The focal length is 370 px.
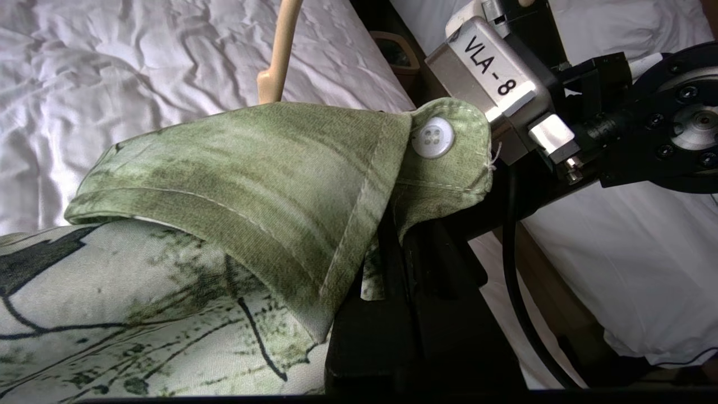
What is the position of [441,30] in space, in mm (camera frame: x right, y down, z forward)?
(295, -643, 1307)

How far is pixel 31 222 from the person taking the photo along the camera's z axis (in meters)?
0.37

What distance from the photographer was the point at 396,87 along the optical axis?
0.73 metres

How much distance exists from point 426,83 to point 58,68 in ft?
3.75

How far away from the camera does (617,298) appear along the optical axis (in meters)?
0.92

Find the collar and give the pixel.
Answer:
[253,163]

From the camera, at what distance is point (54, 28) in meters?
0.53

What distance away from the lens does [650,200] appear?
0.84m

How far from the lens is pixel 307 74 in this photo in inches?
25.38

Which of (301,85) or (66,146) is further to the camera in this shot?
(301,85)

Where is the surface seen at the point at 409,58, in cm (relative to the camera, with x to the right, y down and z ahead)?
(18.8, -56.8, 136.8)

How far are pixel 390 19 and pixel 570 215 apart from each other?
1058 mm

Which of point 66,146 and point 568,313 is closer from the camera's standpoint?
point 66,146

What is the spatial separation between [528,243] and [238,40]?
3.256 feet

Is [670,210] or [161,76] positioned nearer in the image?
[161,76]

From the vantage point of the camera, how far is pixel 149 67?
1.771 ft

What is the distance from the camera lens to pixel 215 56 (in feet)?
1.95

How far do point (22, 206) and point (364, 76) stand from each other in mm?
544

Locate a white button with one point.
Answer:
[432,137]
